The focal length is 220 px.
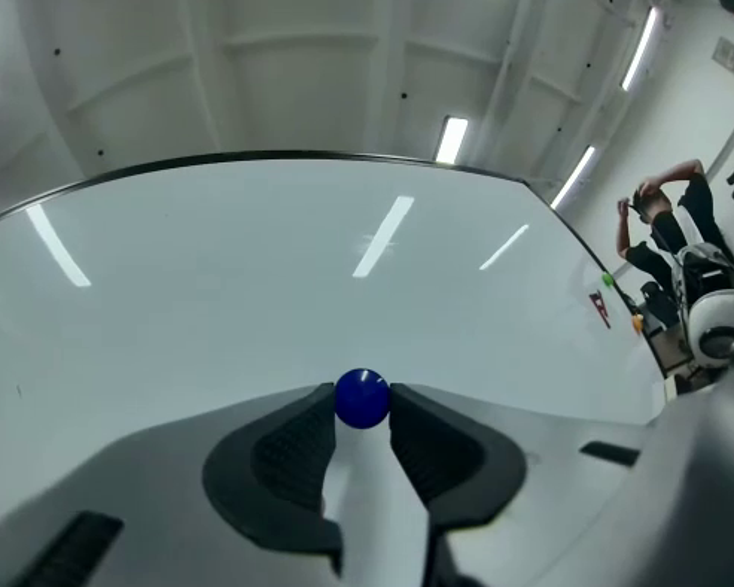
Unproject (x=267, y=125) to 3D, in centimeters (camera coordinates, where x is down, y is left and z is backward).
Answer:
(-168.1, 101.5, -180.1)

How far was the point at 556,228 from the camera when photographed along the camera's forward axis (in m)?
0.345

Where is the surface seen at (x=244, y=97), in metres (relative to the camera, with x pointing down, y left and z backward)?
(-1.803, 1.145, -1.485)

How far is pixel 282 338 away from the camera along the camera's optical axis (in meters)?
0.134

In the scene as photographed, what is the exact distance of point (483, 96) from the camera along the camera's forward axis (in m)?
1.964

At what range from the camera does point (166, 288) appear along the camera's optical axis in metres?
0.129

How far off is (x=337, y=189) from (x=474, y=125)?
10.760 feet

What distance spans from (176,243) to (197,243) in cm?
2.0

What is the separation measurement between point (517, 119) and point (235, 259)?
3726mm

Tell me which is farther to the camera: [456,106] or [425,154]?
[425,154]

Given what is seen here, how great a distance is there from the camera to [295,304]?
0.491ft

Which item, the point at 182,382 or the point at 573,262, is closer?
the point at 182,382

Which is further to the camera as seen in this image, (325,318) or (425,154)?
(425,154)

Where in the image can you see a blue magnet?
(361, 398)

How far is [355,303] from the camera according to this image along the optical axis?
160 mm

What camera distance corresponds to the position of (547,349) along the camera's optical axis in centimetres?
18.0

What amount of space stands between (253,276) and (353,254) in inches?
3.21

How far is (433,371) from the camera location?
0.145m
